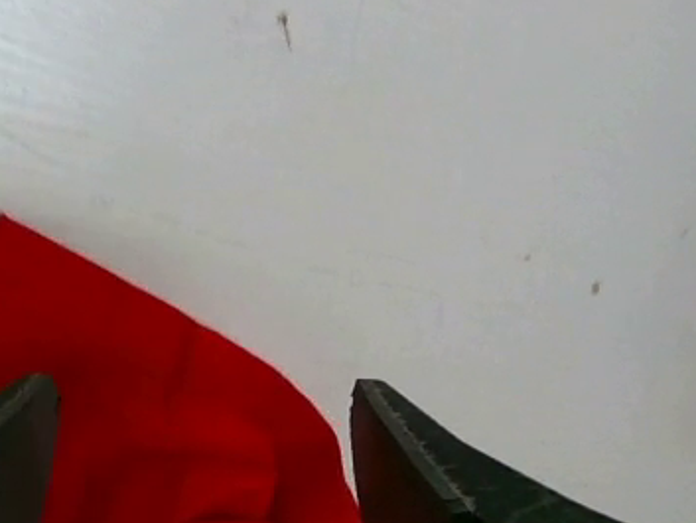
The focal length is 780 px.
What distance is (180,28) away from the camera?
21.0 cm

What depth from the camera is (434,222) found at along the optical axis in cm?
29.0

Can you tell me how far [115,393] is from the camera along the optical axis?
0.691ft

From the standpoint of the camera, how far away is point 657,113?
0.377 m

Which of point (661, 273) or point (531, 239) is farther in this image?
point (661, 273)

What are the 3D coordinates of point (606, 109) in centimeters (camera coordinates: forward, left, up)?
(34.9, -10.7, 6.3)

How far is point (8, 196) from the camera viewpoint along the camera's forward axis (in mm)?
185

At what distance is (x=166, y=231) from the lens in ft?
0.710

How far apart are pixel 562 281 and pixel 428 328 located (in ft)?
0.272

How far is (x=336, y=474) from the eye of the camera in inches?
10.37

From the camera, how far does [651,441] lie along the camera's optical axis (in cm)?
43.4

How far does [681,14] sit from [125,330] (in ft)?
0.963

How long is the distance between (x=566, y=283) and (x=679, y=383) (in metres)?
0.133

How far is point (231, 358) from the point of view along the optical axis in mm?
235

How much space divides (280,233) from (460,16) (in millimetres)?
103

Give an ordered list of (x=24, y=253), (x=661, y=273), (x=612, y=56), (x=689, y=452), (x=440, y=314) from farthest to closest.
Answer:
(x=689, y=452)
(x=661, y=273)
(x=612, y=56)
(x=440, y=314)
(x=24, y=253)

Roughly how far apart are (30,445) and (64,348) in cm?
7.8

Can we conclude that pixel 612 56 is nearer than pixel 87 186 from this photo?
No

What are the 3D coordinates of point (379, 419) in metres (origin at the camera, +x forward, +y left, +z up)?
(0.120, -0.005, -0.024)

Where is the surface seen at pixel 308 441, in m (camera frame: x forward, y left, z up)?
(0.257, 0.013, -0.060)

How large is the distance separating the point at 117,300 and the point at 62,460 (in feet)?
0.154

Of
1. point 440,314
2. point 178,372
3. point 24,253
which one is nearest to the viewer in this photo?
point 24,253

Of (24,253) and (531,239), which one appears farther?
(531,239)
